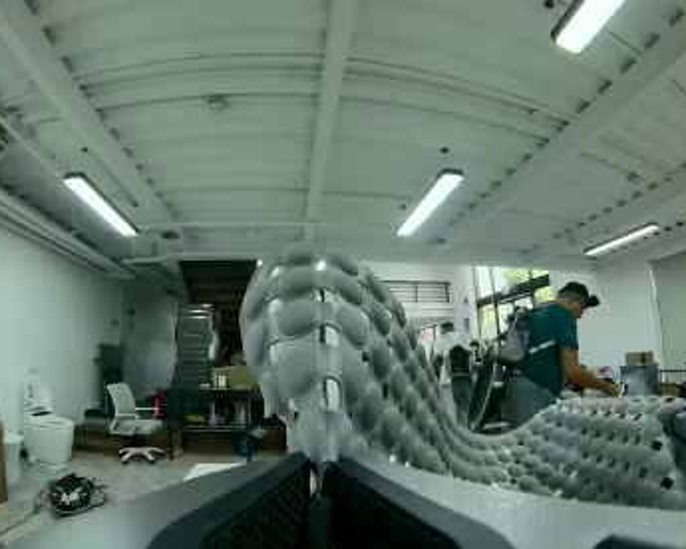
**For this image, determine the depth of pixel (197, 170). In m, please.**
The depth is 2.540 metres.

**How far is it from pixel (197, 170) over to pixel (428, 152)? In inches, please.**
Around 80.3 inches.

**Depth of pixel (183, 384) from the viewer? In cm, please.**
Depth: 365.0 centimetres.

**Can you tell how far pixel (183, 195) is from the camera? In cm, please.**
About 292.4 centimetres.

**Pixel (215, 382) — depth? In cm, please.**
About 347.0 centimetres from the camera.

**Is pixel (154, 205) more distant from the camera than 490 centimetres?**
no

